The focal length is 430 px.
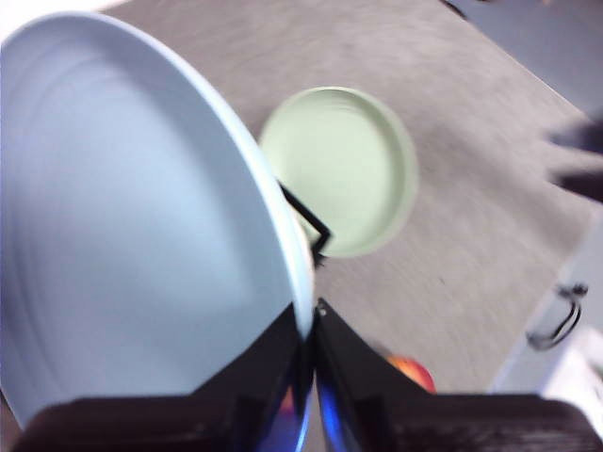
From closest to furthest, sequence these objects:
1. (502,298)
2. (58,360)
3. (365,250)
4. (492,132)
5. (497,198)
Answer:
(58,360)
(365,250)
(502,298)
(497,198)
(492,132)

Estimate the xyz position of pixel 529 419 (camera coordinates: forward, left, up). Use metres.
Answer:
(0.053, -0.027, -0.024)

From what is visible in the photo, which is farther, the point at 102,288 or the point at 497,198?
the point at 497,198

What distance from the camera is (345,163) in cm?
51.2

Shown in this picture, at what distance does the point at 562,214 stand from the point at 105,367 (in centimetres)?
72.1

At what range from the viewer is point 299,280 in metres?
0.104

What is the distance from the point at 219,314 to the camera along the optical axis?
152 mm

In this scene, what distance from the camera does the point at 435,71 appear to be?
2.614 feet

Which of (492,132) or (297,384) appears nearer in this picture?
(297,384)

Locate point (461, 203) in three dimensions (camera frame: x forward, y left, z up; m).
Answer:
(0.662, -0.235, 0.036)

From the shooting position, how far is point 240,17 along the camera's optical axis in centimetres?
74.4

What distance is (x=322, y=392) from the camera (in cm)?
10.6

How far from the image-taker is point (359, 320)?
0.537m

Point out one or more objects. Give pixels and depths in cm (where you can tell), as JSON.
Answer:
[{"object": "green plate", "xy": [344, 169], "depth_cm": 51.4}, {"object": "blue plate", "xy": [123, 217], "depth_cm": 16.5}, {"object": "apple", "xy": [413, 372]}]

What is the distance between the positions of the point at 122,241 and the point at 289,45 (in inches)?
25.71

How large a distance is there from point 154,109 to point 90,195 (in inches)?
1.99

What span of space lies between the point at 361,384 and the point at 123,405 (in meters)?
0.043

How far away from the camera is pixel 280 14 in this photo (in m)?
0.770
